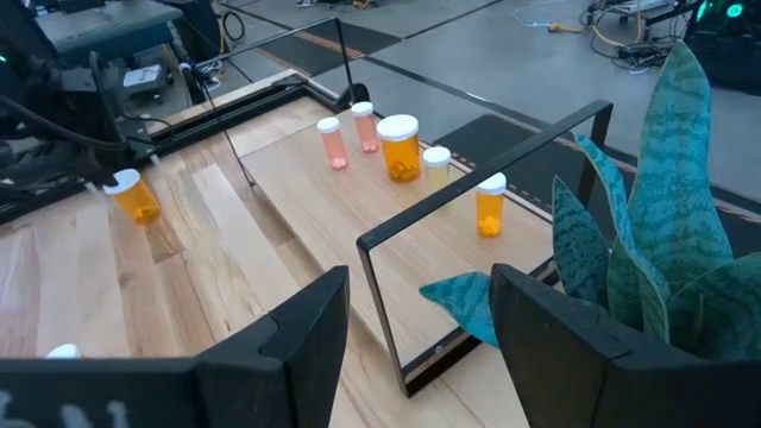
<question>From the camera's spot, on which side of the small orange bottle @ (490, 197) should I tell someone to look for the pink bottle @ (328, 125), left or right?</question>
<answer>left</answer>
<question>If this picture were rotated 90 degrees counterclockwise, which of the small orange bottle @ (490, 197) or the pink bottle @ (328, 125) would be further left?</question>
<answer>the pink bottle</answer>
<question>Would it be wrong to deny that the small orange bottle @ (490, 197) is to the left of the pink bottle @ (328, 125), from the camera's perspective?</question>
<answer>no</answer>
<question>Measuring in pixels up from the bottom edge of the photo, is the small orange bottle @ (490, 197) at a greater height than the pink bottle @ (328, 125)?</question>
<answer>no</answer>
